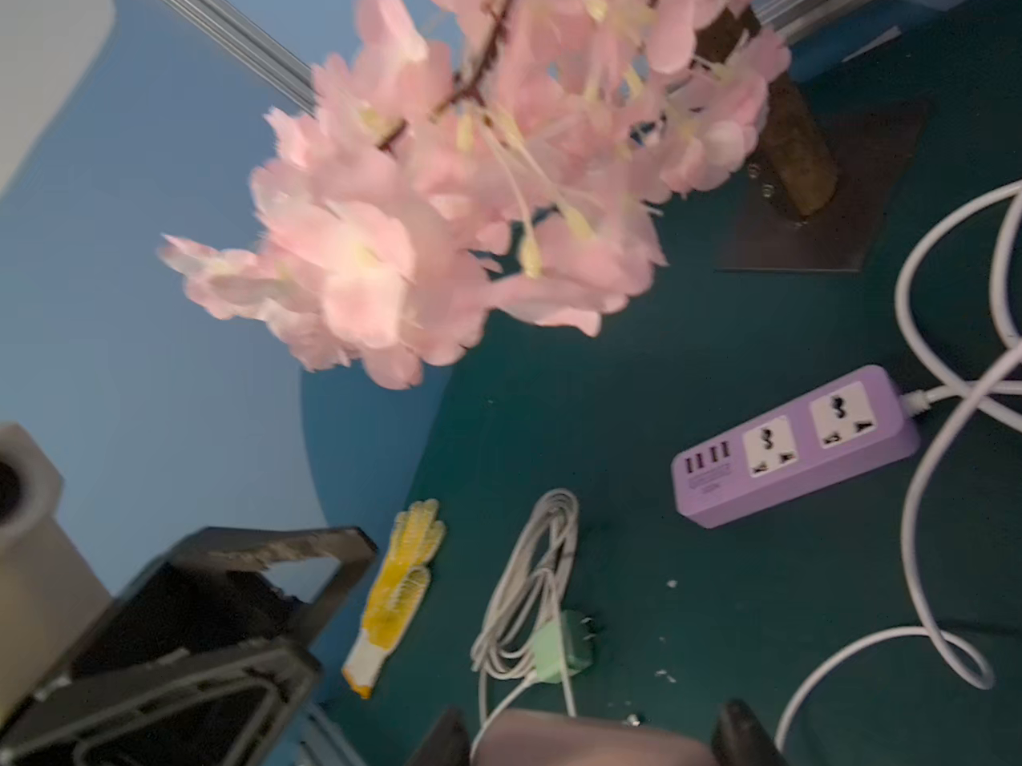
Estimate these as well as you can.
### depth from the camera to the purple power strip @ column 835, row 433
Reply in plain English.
34.0 cm, roughly.

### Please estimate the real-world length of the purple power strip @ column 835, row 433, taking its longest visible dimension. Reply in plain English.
I'd guess 15.9 cm.

